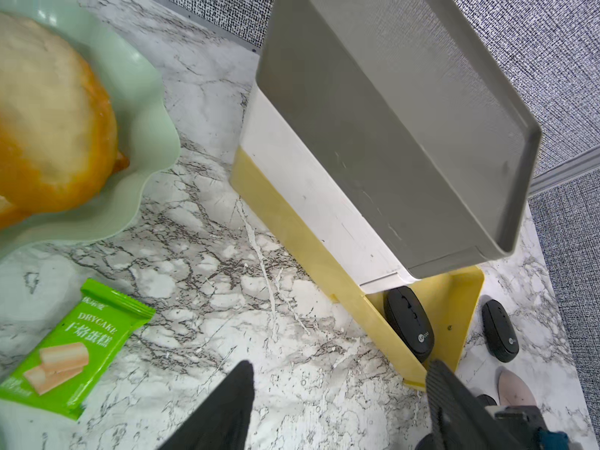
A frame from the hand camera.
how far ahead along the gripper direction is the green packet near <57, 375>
5.1 centimetres
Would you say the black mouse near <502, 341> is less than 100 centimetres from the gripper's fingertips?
yep
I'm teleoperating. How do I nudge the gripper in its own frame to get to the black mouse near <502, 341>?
right: 28.2 centimetres, down: 25.8 centimetres, forward: 22.8 centimetres
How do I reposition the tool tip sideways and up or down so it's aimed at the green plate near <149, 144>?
left: 16.6 centimetres, up: 4.7 centimetres
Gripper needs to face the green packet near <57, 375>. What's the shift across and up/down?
left: 19.5 centimetres, down: 8.0 centimetres
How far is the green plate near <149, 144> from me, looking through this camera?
22.8 centimetres
